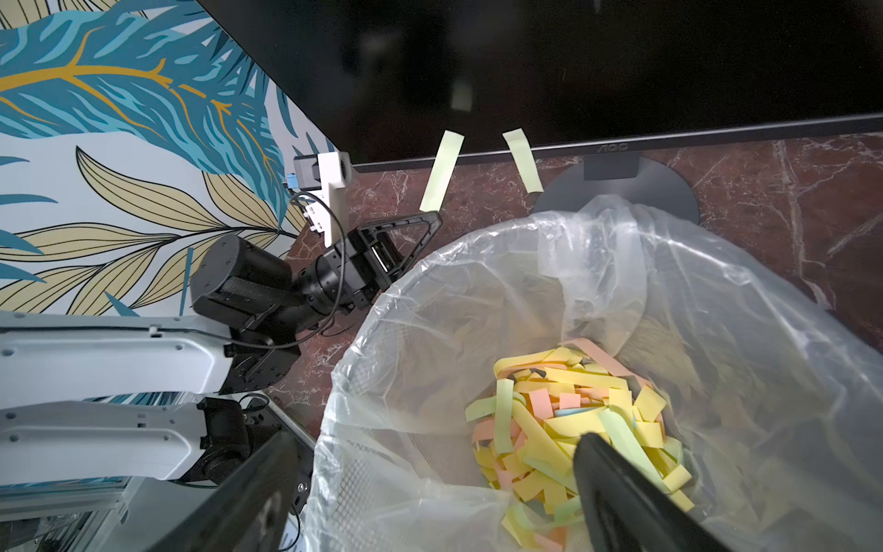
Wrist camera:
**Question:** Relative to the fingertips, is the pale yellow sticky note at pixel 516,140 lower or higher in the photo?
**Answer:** higher

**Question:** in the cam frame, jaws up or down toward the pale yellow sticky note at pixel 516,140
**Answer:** up

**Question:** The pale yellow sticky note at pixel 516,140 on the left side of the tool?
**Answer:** no

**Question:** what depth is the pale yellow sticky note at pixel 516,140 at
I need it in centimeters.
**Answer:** 29.7

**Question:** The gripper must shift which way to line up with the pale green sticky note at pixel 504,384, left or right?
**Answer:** right

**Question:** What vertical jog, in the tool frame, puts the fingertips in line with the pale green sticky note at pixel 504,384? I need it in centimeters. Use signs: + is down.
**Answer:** 15.5

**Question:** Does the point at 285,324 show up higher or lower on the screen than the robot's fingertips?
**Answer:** higher

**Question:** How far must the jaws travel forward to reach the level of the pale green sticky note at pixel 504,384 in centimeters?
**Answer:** 17.9

